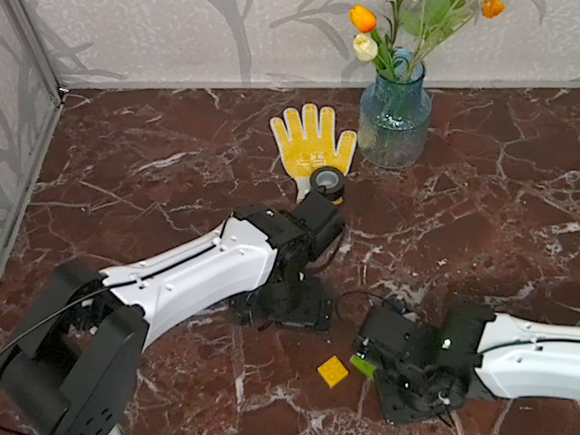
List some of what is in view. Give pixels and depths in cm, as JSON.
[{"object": "blue glass vase", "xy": [393, 114], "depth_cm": 104.0}, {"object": "artificial flower bouquet", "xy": [421, 18], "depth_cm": 96.8}]
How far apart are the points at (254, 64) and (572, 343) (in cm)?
85.9
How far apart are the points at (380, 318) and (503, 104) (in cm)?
67.8
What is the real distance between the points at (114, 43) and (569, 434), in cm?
100.6
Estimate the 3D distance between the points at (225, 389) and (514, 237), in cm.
51.7
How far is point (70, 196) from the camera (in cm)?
107.6
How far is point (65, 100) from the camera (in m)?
1.228
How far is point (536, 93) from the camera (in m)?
1.235
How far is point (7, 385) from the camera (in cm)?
47.9
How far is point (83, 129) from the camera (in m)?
1.170
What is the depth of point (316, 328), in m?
0.786
